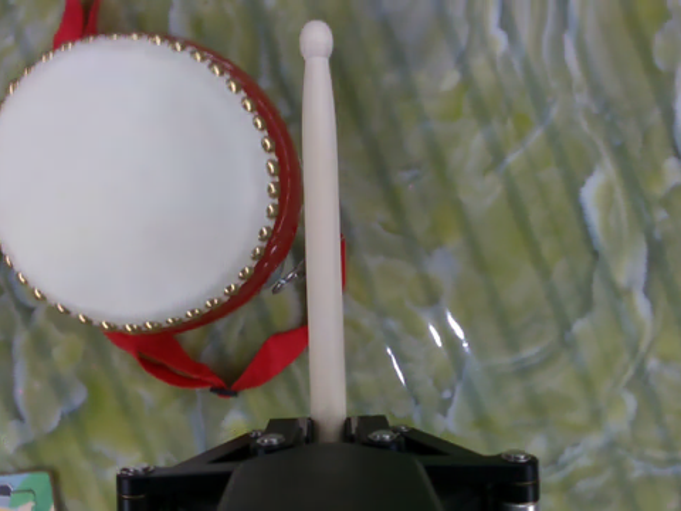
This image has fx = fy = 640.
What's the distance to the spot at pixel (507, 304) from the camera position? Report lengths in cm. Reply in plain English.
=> The camera depth at the spot at pixel (507, 304) is 46.8 cm.
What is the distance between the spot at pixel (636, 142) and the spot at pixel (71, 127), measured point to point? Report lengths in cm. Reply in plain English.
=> The spot at pixel (71, 127) lies at a distance from the spot at pixel (636, 142) of about 37.1 cm.
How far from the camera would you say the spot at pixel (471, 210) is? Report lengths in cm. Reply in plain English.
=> The range from the camera to the spot at pixel (471, 210) is 46.3 cm.
